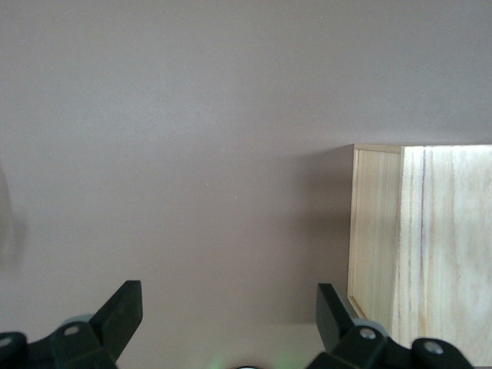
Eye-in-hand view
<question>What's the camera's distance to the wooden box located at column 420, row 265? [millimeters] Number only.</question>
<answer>439</answer>
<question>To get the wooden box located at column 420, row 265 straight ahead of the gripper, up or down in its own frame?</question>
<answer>down</answer>
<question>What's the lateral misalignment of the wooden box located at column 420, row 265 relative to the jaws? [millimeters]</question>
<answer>266 to the right</answer>
